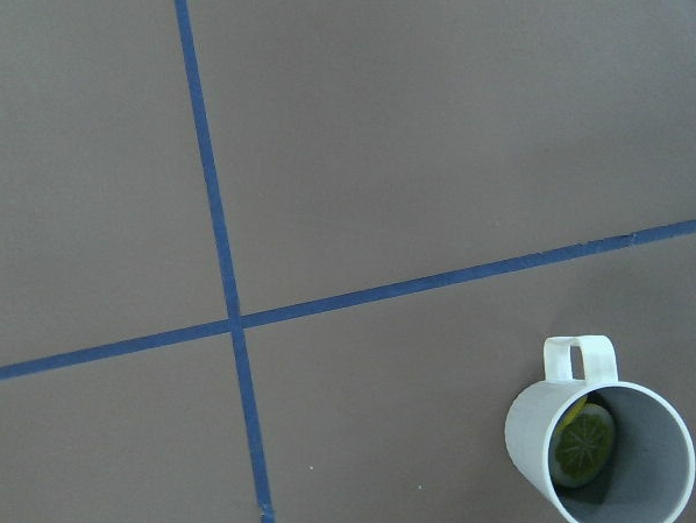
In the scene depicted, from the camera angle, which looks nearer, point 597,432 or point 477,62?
point 597,432

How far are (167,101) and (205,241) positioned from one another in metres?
0.120

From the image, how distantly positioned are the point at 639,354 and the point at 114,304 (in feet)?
1.295

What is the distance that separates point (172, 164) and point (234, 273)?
0.101 metres

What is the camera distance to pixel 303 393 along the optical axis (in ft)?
1.312

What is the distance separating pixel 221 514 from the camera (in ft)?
1.273

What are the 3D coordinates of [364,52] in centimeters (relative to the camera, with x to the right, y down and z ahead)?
(1.4, -16.8, 44.0)

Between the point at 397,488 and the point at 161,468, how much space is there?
0.173 meters

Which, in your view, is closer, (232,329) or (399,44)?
(232,329)

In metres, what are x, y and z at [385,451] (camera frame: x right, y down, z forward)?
(0.027, 0.138, 0.391)

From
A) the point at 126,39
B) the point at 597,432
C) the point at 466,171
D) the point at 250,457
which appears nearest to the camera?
the point at 597,432

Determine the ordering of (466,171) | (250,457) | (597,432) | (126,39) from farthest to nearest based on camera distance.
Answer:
(126,39) > (466,171) > (250,457) > (597,432)

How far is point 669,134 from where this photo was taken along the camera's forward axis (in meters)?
0.419

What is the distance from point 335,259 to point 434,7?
22.1 centimetres

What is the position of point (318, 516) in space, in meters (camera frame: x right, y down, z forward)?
(-0.021, 0.183, 0.386)

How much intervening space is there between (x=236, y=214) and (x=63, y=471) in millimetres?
229

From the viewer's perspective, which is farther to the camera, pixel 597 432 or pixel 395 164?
pixel 395 164

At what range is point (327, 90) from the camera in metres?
0.436

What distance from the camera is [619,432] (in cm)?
36.3

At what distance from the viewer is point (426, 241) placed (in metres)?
0.414

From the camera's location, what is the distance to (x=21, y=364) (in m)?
0.411

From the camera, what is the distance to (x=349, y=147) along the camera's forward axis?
0.428m

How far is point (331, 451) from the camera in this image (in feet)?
1.288
